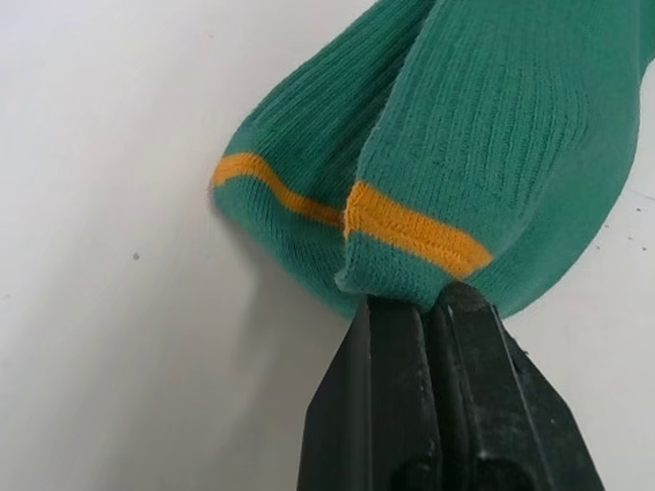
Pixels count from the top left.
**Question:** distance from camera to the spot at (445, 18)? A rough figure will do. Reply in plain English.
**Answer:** It's about 11 cm away.

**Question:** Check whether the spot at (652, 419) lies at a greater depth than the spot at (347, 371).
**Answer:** yep

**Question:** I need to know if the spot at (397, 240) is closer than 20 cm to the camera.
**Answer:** yep

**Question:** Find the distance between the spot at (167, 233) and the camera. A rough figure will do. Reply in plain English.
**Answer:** Looks like 13 cm.

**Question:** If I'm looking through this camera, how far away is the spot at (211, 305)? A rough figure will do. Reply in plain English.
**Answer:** Estimated at 13 cm.

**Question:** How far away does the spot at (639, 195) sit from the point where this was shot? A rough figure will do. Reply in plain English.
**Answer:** It's 15 cm away.

